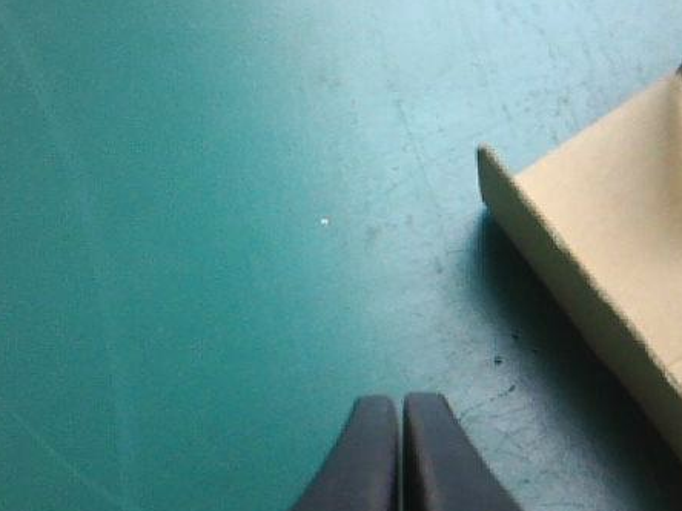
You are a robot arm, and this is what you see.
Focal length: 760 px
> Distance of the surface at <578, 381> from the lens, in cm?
30.4 centimetres.
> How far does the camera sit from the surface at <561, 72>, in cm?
33.3 centimetres.
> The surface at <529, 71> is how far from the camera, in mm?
334 millimetres.
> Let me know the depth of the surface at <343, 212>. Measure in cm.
32.4 centimetres.
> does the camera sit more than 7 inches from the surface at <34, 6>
Yes.
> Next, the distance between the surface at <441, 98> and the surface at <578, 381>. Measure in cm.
13.5 centimetres.
